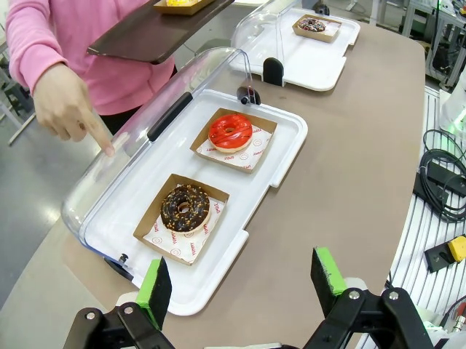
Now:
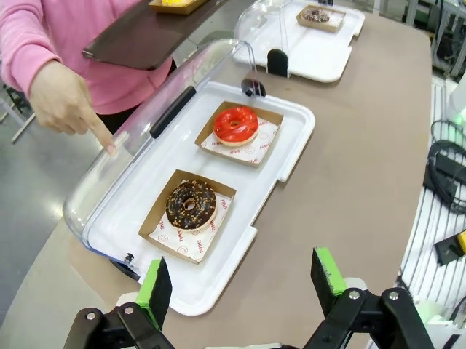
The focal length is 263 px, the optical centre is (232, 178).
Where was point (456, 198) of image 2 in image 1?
[447, 206]
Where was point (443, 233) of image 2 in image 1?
[433, 240]
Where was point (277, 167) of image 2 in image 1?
[269, 173]
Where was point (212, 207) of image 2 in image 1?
[206, 211]
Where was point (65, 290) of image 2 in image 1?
[58, 293]
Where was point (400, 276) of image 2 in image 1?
[389, 282]
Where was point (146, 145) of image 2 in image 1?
[143, 148]
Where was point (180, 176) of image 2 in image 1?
[175, 180]
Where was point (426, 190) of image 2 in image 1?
[417, 198]
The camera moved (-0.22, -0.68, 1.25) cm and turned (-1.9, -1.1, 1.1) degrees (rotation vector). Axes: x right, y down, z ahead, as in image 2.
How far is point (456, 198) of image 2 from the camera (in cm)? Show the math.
In image 1: (447, 206)
Lens distortion: too large to triangulate
Depth by eye ≈ 51.3 cm
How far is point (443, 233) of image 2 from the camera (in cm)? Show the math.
In image 1: (433, 240)
Lens distortion: too large to triangulate
Depth by eye ≈ 49.8 cm
